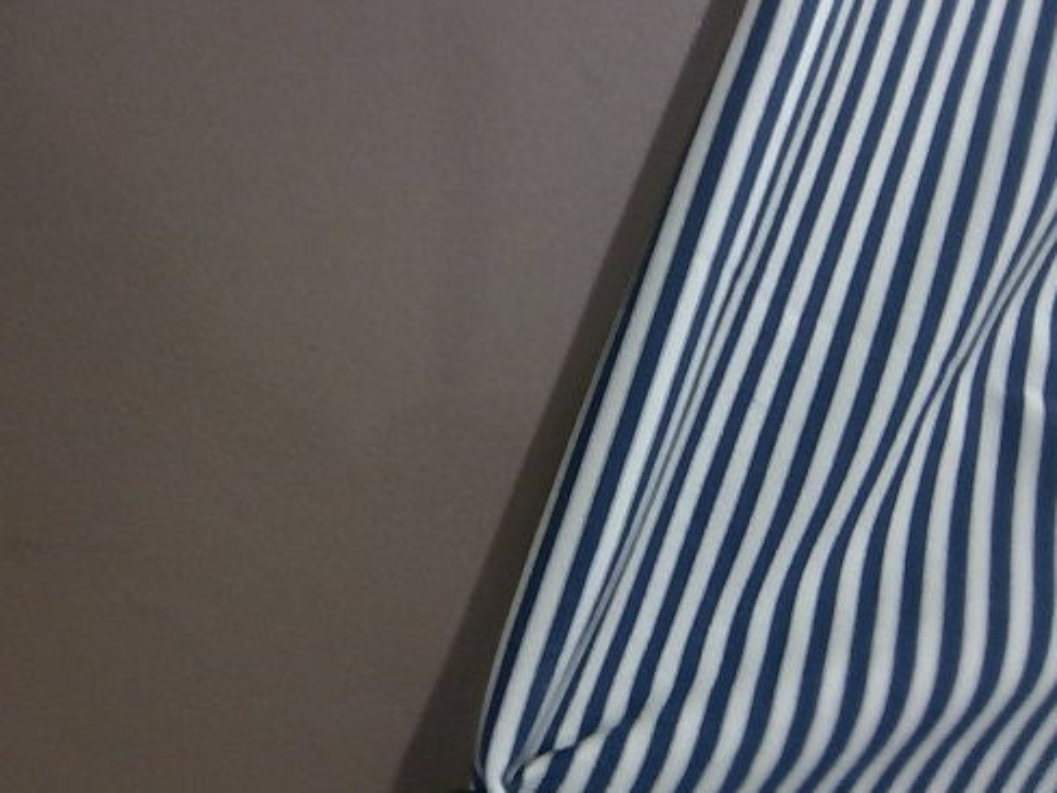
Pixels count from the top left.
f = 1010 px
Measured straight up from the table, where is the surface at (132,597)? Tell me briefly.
Its height is 0mm.

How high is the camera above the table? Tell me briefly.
It's 159mm up.

